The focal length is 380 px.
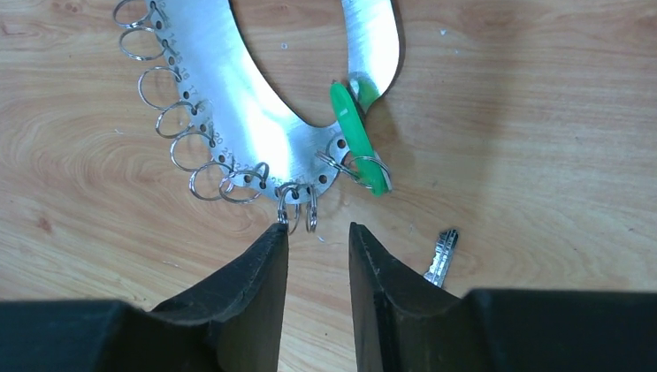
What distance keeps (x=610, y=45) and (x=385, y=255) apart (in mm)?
102

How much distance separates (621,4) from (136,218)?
26.0 centimetres

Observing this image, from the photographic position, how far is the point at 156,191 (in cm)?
22.7

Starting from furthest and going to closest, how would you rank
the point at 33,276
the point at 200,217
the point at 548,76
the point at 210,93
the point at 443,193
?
the point at 33,276 → the point at 200,217 → the point at 210,93 → the point at 443,193 → the point at 548,76

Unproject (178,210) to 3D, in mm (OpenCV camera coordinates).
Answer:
(-90, 15, 224)

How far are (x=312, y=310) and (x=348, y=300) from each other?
0.075ft

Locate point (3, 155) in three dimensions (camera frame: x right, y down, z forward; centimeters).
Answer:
(-25.4, -2.4, 28.7)

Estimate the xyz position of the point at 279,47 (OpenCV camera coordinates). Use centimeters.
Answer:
(-2.2, -6.3, 17.2)

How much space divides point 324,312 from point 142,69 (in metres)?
0.17

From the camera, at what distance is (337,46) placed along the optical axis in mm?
161

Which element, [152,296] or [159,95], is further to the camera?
[152,296]

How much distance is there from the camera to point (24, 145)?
0.27 metres

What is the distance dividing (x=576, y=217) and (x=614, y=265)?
0.02 m

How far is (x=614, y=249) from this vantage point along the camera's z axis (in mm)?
139

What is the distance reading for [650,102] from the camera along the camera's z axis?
0.12 meters

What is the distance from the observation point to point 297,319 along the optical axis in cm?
20.7

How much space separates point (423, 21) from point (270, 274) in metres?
0.11

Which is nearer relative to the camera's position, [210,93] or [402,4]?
[402,4]

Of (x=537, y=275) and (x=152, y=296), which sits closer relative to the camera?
(x=537, y=275)

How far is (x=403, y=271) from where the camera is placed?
0.309ft

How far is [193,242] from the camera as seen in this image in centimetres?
22.5

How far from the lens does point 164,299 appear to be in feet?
0.82

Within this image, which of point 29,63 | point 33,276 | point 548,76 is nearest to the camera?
point 548,76
